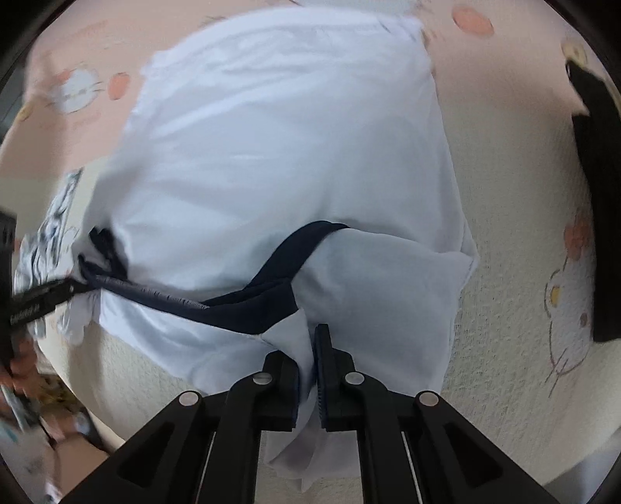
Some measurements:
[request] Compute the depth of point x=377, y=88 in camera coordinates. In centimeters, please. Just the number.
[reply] 16.9
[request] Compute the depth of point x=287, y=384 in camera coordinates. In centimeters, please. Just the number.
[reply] 7.8
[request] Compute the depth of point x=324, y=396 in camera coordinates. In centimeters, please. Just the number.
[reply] 7.3
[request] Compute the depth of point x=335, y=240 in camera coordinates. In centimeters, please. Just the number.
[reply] 14.6
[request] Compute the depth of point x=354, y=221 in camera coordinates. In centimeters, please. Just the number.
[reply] 15.3
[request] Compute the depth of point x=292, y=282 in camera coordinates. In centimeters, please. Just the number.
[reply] 14.3
